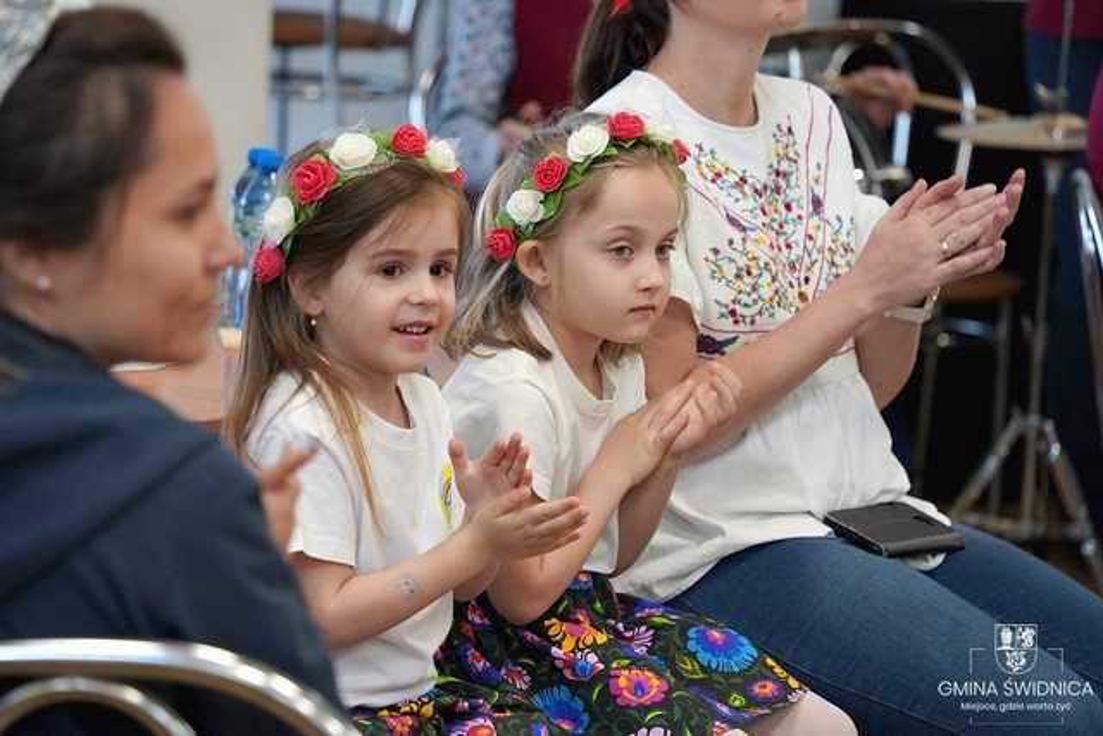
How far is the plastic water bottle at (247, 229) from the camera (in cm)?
319.3
